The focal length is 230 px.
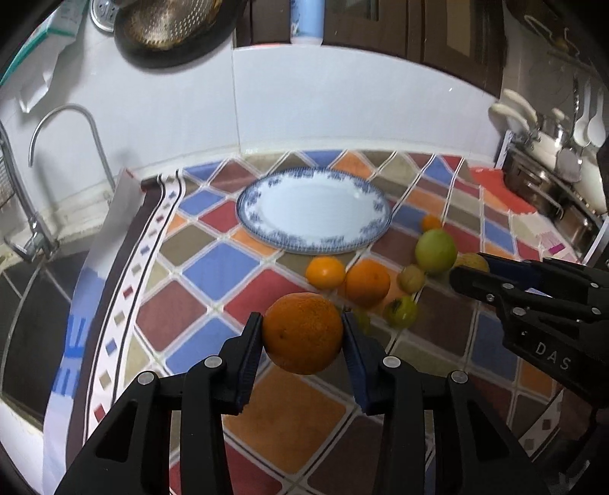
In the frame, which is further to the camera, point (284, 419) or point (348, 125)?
point (348, 125)

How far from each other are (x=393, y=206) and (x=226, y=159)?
0.295m

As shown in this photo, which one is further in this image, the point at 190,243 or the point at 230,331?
the point at 190,243

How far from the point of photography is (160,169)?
0.363m

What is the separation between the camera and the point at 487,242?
11.19 inches

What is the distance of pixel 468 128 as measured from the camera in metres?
0.416

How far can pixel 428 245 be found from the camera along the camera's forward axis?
220mm

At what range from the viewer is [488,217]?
0.335 meters

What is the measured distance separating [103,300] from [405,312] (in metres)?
0.335

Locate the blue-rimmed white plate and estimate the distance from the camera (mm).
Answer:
(243, 213), 301 mm

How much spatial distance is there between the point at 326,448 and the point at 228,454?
0.071 meters

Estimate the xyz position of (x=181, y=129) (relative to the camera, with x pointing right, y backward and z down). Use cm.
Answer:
(-21.4, -33.2, -23.1)

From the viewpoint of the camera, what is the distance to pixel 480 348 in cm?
16.9

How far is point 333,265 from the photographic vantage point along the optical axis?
0.214 metres

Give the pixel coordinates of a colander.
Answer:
(171, 23)

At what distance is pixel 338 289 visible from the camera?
0.741ft

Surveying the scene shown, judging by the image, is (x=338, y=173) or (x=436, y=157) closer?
(x=338, y=173)

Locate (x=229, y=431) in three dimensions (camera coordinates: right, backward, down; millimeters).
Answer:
(-53, -131, 126)
